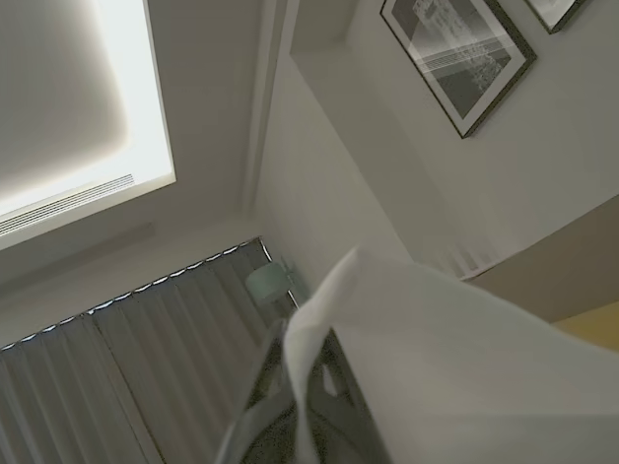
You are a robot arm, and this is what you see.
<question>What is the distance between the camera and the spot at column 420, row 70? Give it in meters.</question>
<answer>1.9</answer>
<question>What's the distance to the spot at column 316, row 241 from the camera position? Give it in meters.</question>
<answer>2.9</answer>
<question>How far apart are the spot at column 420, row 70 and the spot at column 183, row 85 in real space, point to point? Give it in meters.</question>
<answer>1.1</answer>
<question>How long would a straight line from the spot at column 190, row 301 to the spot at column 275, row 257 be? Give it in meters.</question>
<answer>0.7</answer>
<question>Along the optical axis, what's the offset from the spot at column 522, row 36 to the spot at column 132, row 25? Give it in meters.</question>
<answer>0.6</answer>
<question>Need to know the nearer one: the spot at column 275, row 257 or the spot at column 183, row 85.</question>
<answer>spot at column 183, row 85</answer>
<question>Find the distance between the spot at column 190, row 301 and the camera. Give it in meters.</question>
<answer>3.6</answer>
